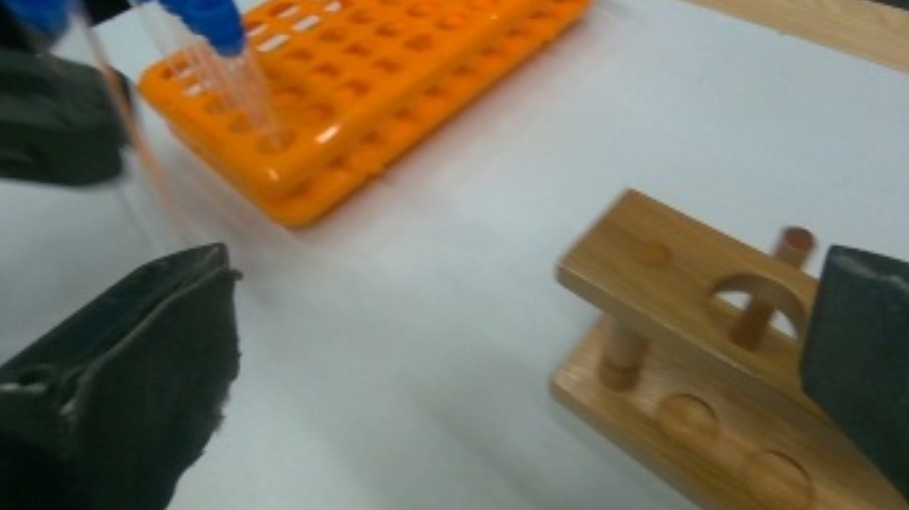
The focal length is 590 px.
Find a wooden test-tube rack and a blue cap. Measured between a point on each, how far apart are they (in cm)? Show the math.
Wooden test-tube rack: at (659, 290), depth ≈ 14.4 cm
Blue cap: at (209, 12), depth ≈ 19.9 cm
Offset across the image ≈ 16.1 cm
Depth offset = 19.9 − 14.4 = 5.5 cm
Total distance = √(offset across the image² + depth offset²) = √(16.1² + 5.5²) = 17.0 cm
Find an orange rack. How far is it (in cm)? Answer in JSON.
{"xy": [400, 31], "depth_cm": 30.8}
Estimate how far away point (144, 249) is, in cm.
29.0
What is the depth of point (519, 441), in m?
0.21
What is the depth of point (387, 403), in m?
0.23
